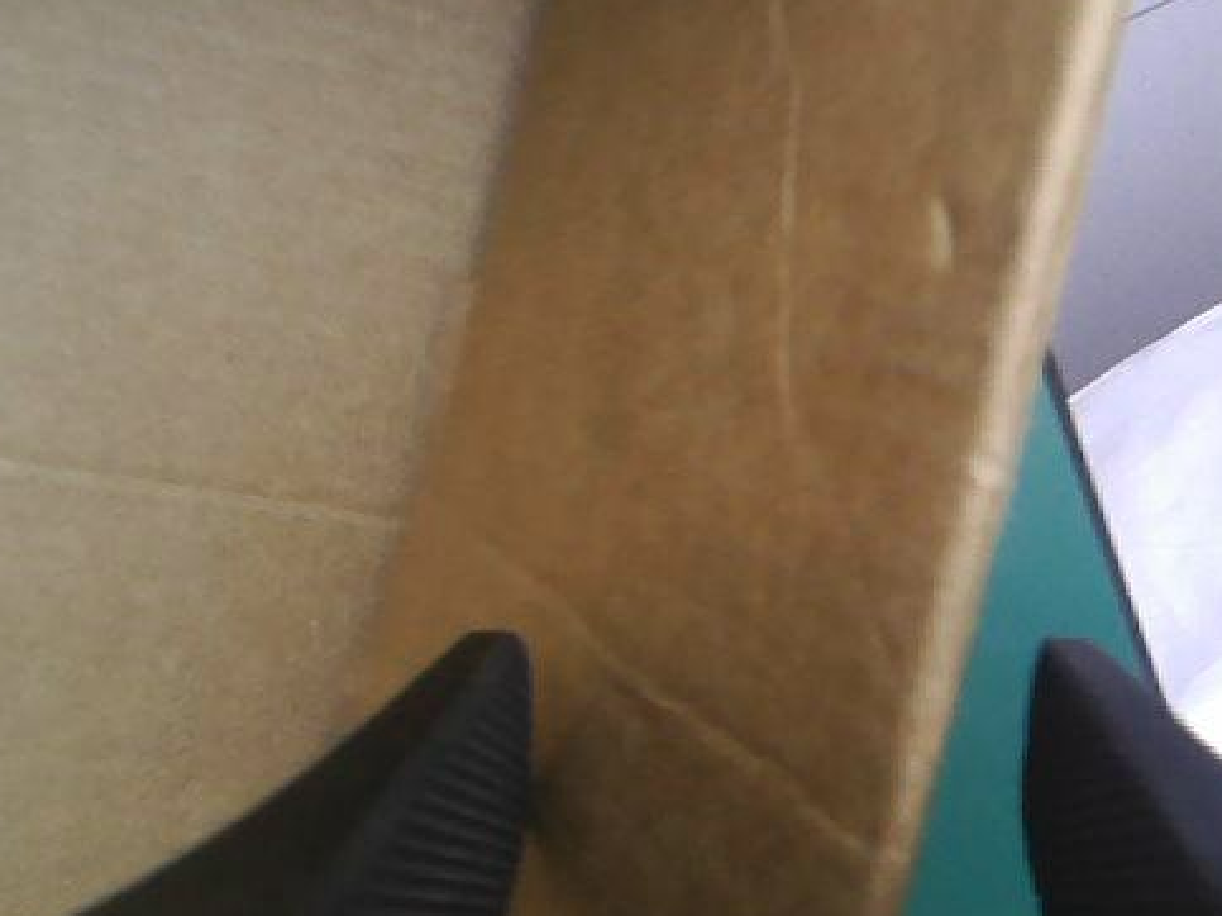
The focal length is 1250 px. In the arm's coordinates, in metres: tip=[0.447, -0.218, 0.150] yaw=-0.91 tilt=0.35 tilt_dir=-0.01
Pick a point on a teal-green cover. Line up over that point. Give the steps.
Teal-green cover: at (972, 914)
Going straight down, the gripper lands at: (780, 725)
Gap right in the image ≈ 0.055 m
Gap up in the image ≈ -0.064 m
Image right, in the arm's axes = (cos(yaw), sin(yaw)) = (cos(-0.91), sin(-0.91)) = (0.614, -0.790)
Image up, in the arm's axes = (-sin(yaw), cos(yaw)) = (0.790, 0.614)
Move = gap right · image right + gap up · image up = 0.055 · (0.614, -0.790) + (-0.064) · (0.790, 0.614) = (-0.017, -0.083) m
New position = tip + move = (0.447, -0.218) + (-0.017, -0.083) = (0.430, -0.301) m
Distance to move = √((-0.017)² + (-0.083)²) = 0.085 m
Already lined up (within 0.02 m)? 0.085 ≥ 0.02, so no
